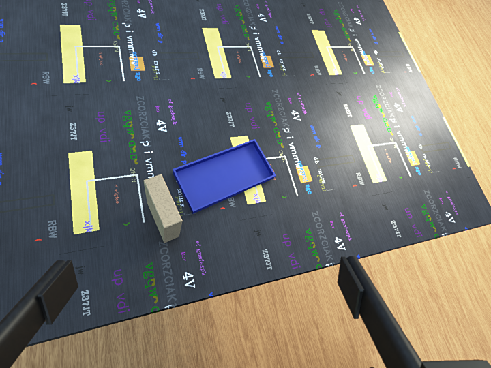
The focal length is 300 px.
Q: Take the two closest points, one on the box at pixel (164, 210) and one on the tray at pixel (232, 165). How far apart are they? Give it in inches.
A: 1.1 inches.
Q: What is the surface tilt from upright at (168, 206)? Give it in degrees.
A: 90 degrees.
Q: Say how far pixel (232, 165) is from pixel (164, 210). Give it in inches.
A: 6.3 inches.
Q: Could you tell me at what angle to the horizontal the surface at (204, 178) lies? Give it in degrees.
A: 0 degrees.
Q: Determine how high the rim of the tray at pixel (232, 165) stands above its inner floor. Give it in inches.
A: 0.4 inches.
